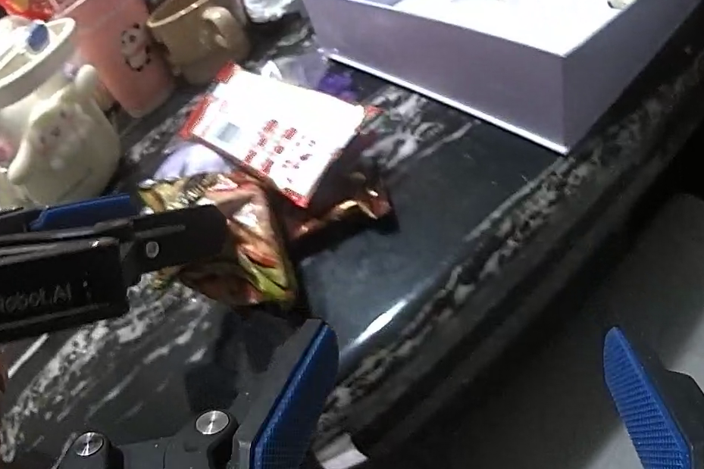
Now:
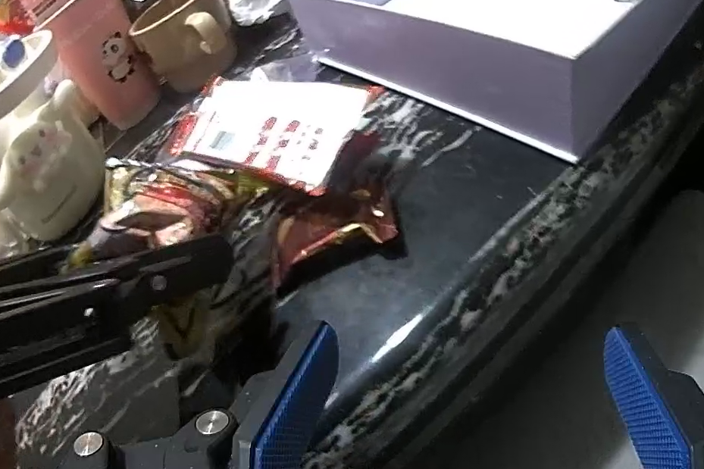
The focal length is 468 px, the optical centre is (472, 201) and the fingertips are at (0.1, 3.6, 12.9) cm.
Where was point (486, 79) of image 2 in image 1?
[485, 75]
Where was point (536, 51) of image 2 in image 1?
[530, 49]
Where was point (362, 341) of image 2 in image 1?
[362, 309]
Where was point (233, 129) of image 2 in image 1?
[239, 124]
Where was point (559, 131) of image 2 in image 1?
[551, 124]
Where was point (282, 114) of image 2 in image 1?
[282, 118]
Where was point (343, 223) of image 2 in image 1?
[341, 201]
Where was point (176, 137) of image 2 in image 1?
[188, 124]
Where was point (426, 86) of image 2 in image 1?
[429, 82]
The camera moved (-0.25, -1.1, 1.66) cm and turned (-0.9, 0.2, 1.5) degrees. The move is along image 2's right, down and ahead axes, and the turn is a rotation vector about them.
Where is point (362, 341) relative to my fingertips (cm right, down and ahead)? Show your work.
In image 1: (362, 309)
Lens distortion: small
With the camera's turn undone = (362, 309) rotated by (0.9, -0.2, -1.5) degrees = (363, 304)
Disparity in y = 304 - 341 = -37 px
Pixels from centre = 304 - 201 = 103 px
Depth = (focal length * move down - pixels from centre * move ahead) / disparity = (468 * (-1.1) - 103 * 1.66) / (-37) = (-514.8 - 170.98) / (-37) = -685.78 / (-37) = 18.5 cm
Right of the camera ~ -4.6 cm
Down from the camera ~ 5.8 cm
From the fingertips = (right, down, depth) - fingertips = (-4.6, 5.8, 18.5) - (0.1, 3.6, 12.9) = (-4.7, 2.2, 5.6) cm
Is that point where the fingertips would close? no
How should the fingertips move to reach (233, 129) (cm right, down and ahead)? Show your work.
In image 1: (239, 124)
Lens distortion: too large to triangulate
Estimated depth ~ 21.7 cm
Right of the camera ~ -12.3 cm
Down from the camera ~ -3.7 cm
From the fingertips = (right, down, depth) - fingertips = (-12.3, -3.7, 21.7) - (0.1, 3.6, 12.9) = (-12.4, -7.3, 8.8) cm
Is that point where the fingertips would close? no
